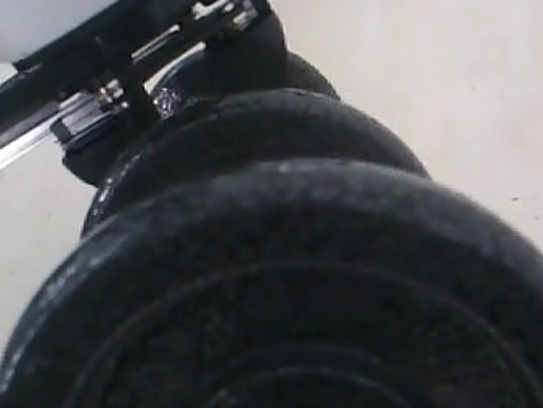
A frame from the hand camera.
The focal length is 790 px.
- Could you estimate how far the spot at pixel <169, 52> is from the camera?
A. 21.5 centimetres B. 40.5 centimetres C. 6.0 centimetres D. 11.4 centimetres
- A
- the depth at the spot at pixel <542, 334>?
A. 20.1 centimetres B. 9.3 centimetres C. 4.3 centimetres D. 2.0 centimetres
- B
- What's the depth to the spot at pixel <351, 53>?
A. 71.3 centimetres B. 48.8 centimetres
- B
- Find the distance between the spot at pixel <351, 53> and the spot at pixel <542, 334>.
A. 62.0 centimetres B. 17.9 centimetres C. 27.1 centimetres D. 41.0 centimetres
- D
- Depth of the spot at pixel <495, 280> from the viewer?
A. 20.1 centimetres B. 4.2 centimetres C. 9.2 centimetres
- C
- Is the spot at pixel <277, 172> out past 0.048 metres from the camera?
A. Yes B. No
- A
